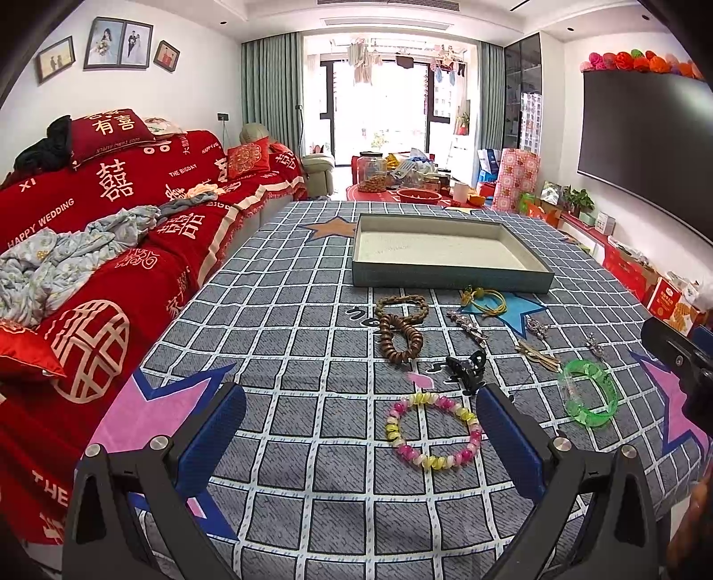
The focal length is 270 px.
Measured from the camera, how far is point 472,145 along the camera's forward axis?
3052 millimetres

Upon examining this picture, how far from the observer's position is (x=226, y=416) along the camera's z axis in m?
0.088

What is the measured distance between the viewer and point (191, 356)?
0.800ft

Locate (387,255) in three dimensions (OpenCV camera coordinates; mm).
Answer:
(43, -76, 416)

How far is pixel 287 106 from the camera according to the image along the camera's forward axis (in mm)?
2727

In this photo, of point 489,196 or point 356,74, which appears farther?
point 356,74

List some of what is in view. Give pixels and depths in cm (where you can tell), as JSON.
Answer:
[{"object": "glossy pink-and-yellow bead bracelet", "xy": [433, 430]}, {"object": "checked cloth", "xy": [312, 357], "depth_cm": 24.8}]

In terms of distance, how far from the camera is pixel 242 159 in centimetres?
197.1

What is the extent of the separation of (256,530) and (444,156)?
17.341 ft

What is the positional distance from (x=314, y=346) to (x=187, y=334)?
153 mm

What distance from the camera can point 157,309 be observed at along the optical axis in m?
0.701

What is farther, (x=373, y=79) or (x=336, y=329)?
(x=373, y=79)

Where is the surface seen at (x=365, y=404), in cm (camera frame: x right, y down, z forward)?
(0.5, 7.8, 20.6)

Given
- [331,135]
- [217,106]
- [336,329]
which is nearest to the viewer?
[336,329]

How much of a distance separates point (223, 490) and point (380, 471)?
0.109 metres

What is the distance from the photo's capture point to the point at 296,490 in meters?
0.145

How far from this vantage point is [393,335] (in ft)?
0.898

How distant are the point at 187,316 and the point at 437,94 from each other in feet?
16.980
